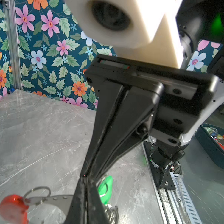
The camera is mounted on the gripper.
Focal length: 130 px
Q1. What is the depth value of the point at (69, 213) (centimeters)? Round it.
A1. 6

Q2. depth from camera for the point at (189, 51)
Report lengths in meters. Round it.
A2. 0.14

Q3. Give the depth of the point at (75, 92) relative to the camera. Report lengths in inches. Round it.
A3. 29

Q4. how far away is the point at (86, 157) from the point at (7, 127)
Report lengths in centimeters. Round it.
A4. 51

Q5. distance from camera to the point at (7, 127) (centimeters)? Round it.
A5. 43

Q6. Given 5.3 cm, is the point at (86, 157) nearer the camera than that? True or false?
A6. false

